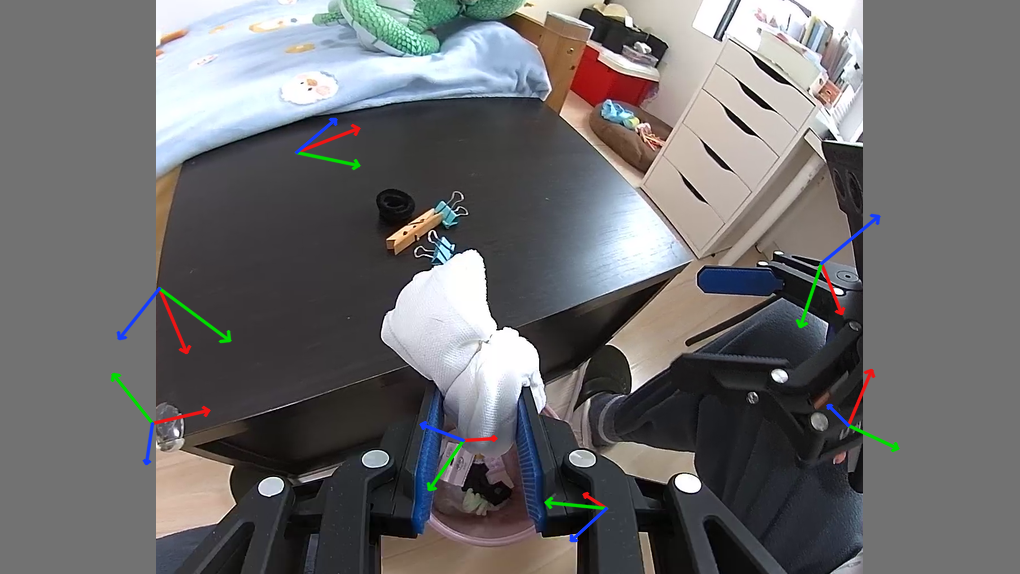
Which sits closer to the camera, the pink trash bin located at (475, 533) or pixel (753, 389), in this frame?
pixel (753, 389)
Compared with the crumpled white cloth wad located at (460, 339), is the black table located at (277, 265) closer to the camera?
nope
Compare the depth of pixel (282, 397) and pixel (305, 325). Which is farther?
pixel (305, 325)
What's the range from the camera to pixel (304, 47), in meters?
0.511 m
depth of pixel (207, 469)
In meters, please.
0.383 m
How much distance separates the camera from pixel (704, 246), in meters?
1.040 m
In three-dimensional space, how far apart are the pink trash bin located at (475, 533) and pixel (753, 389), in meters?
0.378 m
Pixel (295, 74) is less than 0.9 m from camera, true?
yep
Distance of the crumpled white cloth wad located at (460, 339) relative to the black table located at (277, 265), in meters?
0.243 m
